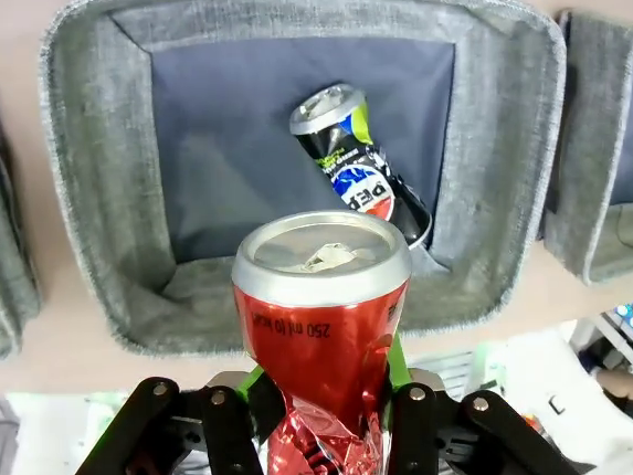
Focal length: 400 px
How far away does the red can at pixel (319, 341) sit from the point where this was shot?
Roughly 9.9 cm.
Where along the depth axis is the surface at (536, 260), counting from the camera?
Maybe 37.3 cm.
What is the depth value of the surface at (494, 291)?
It's about 28.1 cm away.
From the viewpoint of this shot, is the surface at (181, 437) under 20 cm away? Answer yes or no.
Yes.
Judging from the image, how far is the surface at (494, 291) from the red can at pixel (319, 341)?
About 22.6 cm, straight-line.
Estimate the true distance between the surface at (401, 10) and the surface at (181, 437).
Looks like 26.1 cm.
